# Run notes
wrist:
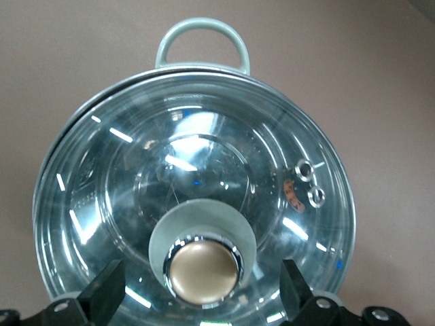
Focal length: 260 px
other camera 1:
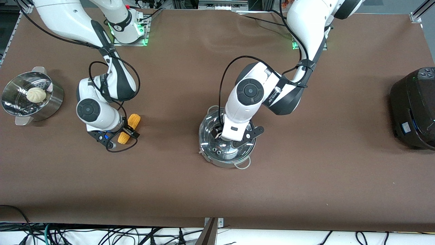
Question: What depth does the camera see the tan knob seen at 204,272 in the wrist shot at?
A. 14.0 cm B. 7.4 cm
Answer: A.

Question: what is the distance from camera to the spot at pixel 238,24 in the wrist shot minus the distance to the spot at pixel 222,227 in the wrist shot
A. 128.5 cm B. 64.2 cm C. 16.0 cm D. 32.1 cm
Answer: C.

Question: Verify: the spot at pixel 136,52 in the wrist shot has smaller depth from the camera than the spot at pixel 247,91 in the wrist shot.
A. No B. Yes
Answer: A.

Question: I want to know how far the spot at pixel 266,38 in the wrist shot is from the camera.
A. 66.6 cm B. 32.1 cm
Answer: B.

